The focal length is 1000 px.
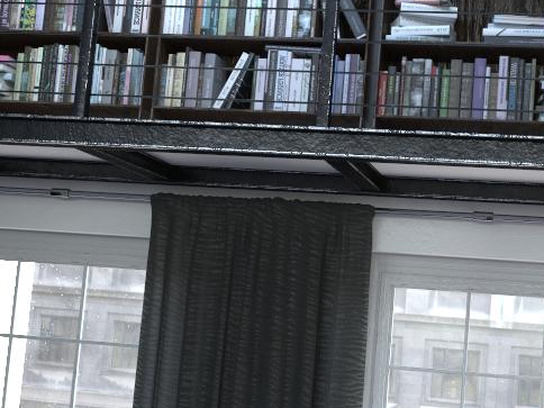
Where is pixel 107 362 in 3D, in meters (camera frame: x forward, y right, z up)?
(4.43, -0.71, -0.69)

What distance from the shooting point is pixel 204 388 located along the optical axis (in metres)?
4.07

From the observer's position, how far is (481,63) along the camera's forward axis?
3747 mm

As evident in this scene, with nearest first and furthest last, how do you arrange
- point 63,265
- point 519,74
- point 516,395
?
1. point 519,74
2. point 516,395
3. point 63,265

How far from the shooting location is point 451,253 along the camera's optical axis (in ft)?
13.0

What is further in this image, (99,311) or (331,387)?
(99,311)

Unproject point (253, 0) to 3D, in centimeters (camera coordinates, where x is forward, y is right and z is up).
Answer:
(402, -7, 81)

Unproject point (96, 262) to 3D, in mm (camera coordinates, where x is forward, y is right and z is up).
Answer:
(4467, -764, -257)

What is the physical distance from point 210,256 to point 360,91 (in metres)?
0.92

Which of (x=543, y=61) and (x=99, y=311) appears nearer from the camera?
(x=543, y=61)

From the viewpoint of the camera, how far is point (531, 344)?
3960mm

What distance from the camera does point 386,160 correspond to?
3.11 meters

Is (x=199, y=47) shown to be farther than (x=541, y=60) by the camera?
Yes

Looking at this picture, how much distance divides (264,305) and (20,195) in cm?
123

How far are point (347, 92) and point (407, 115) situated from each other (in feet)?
0.83

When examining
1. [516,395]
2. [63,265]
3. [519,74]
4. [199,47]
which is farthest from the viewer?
[63,265]

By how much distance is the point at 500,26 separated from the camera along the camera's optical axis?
3766mm

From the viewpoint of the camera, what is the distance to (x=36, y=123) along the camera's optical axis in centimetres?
345

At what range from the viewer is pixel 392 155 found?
312 centimetres

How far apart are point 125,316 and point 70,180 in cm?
64

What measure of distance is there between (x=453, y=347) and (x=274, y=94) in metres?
1.26

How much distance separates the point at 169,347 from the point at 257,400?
0.42m

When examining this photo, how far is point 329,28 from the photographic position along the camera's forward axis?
3.22 m
